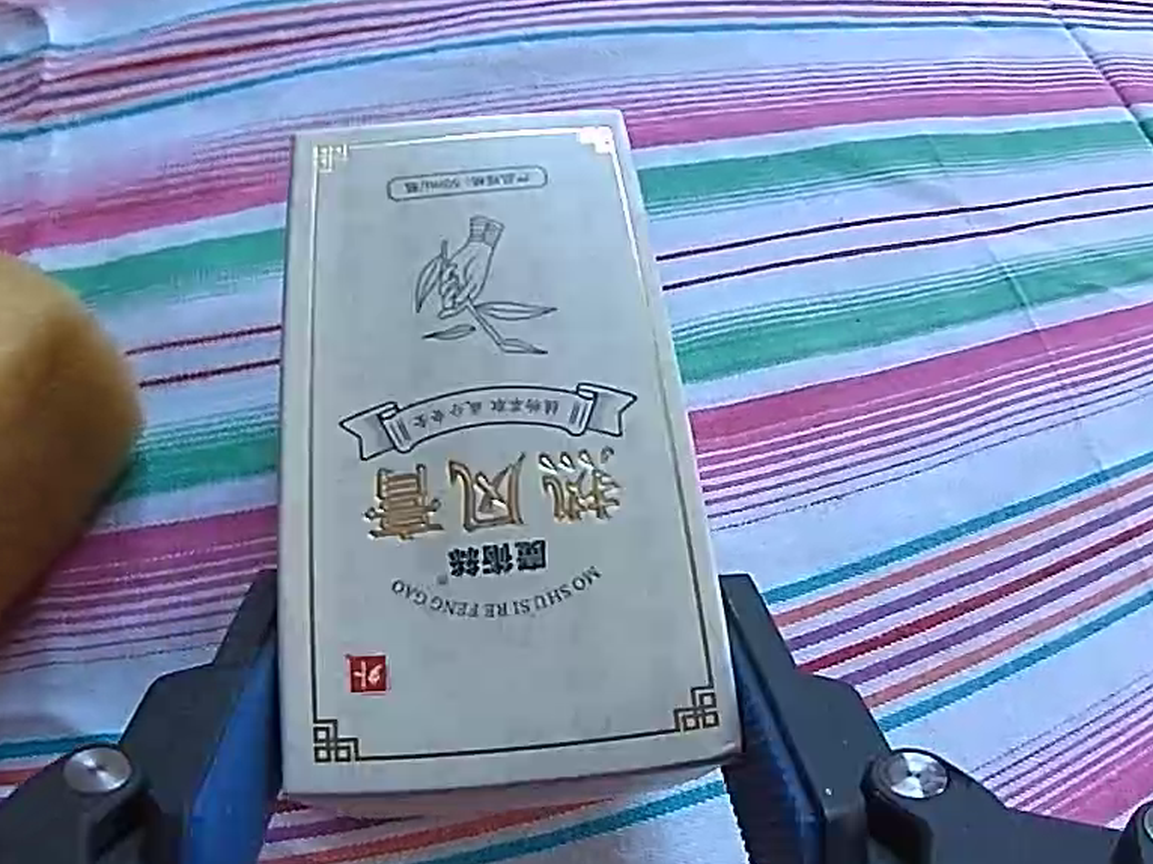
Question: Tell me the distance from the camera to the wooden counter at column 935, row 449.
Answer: I can't see the wooden counter here.

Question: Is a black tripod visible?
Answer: No.

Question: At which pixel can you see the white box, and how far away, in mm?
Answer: column 489, row 455, 116 mm

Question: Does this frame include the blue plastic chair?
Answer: No.

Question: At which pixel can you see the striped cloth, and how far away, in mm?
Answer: column 1108, row 276, 214 mm

